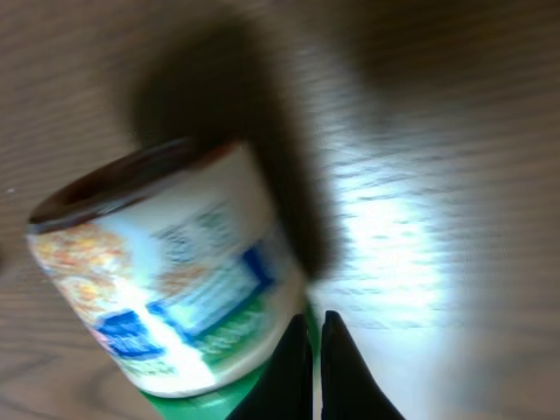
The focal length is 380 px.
(1) Checking: how far is the surface at (209, 320) from my camera right now (mm)?
Solution: Around 107 mm.
(2) Depth estimate for the surface at (232, 357), please. Answer in mm.
Solution: Around 111 mm.
(3) In terms of depth, which comes first from the camera: the surface at (317, 152) or the surface at (128, 140)?
Solution: The surface at (317, 152).
(4) I'm checking: the surface at (481, 99) further than 79 mm from the camera? Write 1 for yes and 0 for no.
Solution: 1
